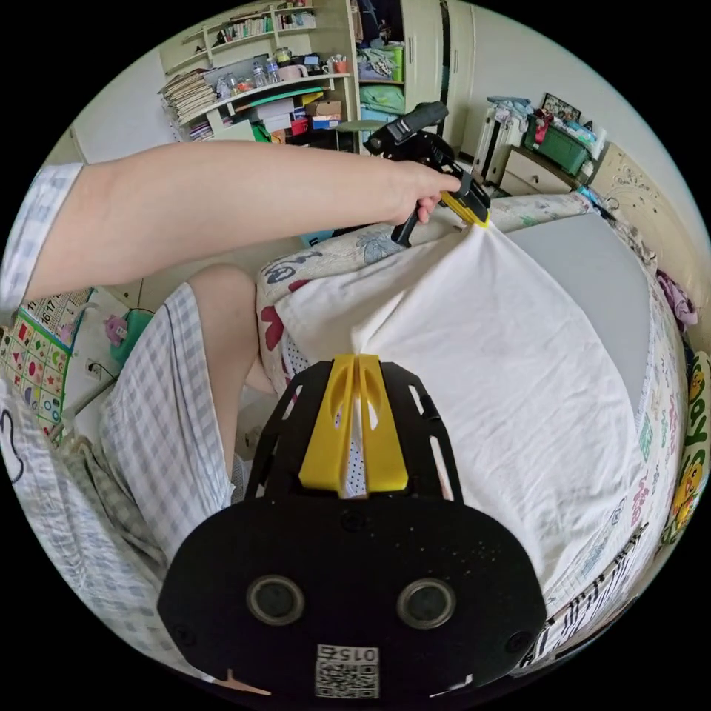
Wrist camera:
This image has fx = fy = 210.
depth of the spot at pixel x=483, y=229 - 272 mm.
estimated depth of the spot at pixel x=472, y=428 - 180 mm.
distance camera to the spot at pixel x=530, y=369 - 179 mm.
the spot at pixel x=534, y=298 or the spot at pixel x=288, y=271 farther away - The spot at pixel x=288, y=271.
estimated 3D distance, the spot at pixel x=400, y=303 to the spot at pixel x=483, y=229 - 230 mm.
